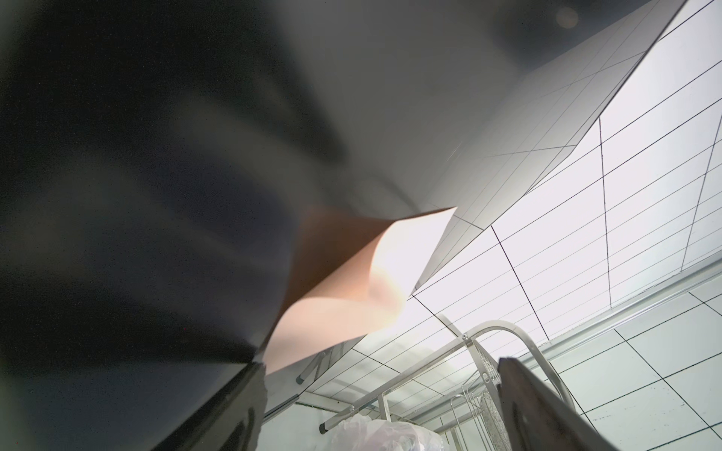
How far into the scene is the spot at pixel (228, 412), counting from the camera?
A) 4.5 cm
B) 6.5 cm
B
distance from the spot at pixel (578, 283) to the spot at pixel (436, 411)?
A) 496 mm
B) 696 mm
A
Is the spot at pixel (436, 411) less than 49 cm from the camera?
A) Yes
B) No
B
